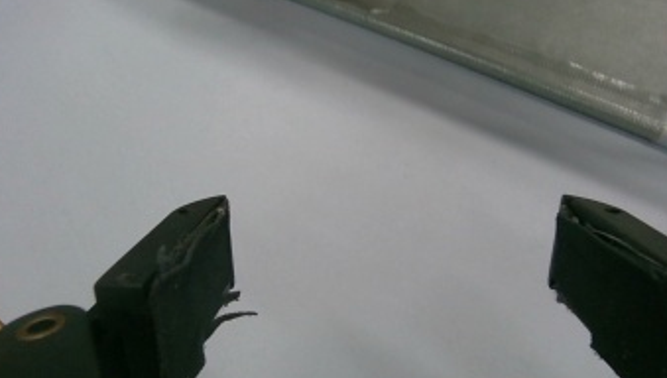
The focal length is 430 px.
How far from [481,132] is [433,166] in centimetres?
3.6

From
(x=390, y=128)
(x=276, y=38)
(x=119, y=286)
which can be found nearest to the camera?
(x=119, y=286)

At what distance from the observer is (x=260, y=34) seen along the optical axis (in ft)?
0.955

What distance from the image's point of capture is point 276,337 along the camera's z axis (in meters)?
0.173

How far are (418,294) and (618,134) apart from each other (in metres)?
0.143

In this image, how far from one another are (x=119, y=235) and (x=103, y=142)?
2.57 inches

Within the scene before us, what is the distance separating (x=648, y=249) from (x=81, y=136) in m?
0.268

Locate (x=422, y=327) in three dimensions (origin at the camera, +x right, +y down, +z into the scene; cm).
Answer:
(3.6, 5.6, 17.0)

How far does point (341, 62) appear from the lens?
268mm

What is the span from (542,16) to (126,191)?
27.6 cm

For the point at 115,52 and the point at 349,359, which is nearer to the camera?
the point at 349,359

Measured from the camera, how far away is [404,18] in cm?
28.3

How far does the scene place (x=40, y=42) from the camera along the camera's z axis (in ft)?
0.995

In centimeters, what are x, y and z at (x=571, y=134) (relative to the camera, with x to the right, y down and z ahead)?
(12.7, -2.9, 22.1)

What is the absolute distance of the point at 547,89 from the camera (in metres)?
0.234

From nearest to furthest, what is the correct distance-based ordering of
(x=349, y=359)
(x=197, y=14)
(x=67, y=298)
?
1. (x=349, y=359)
2. (x=67, y=298)
3. (x=197, y=14)

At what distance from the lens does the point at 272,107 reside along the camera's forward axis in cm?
25.0

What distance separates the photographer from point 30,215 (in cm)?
21.9

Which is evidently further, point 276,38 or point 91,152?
point 276,38

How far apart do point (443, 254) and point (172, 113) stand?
0.567 ft

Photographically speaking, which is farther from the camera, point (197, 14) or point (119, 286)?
point (197, 14)

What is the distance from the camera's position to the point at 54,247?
8.15 inches

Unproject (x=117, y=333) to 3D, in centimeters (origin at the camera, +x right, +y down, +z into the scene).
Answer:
(-3.3, 2.2, 6.6)
